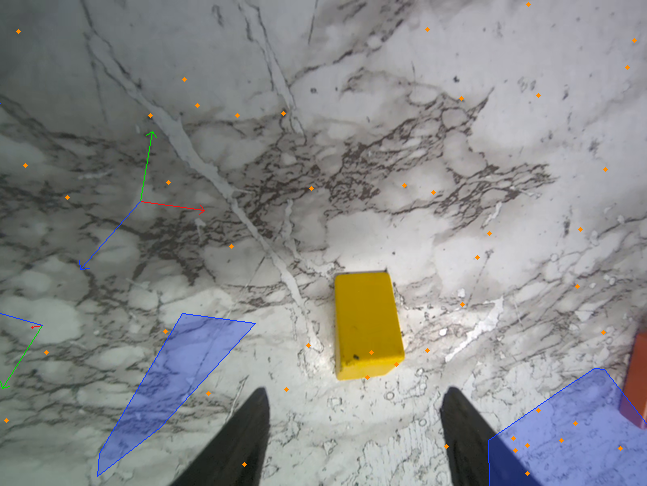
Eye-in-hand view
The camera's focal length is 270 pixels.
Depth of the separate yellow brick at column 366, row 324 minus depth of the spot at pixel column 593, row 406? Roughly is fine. About -4 centimeters
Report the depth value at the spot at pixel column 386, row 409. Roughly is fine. About 16 centimeters
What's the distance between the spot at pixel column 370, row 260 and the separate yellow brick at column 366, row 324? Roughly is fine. About 3 centimeters
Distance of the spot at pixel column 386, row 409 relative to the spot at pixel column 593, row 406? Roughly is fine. About 15 centimeters
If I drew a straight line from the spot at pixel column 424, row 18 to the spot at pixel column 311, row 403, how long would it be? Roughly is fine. About 19 centimeters
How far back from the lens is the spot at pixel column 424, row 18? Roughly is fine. About 12 centimeters
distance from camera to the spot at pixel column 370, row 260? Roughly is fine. About 14 centimeters
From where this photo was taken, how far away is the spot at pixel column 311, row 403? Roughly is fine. About 15 centimeters
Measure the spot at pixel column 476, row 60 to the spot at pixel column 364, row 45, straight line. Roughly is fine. About 5 centimeters
